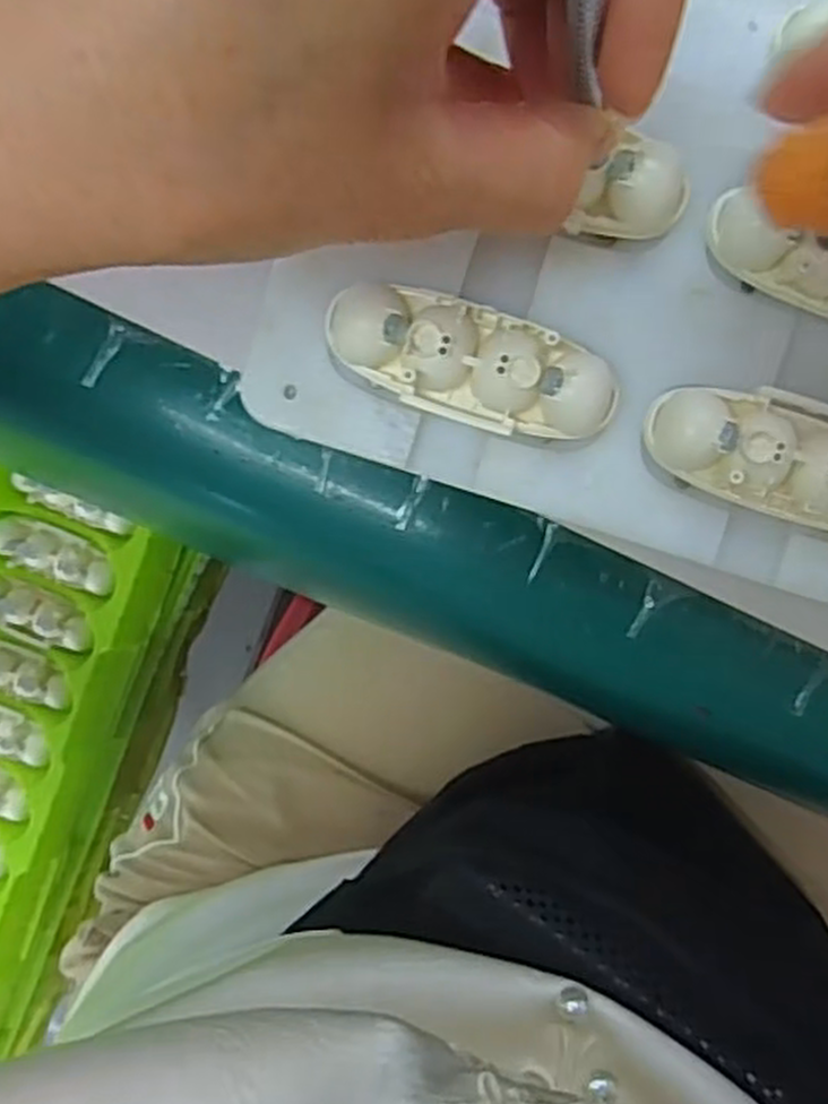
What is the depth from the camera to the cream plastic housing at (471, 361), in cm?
19.7
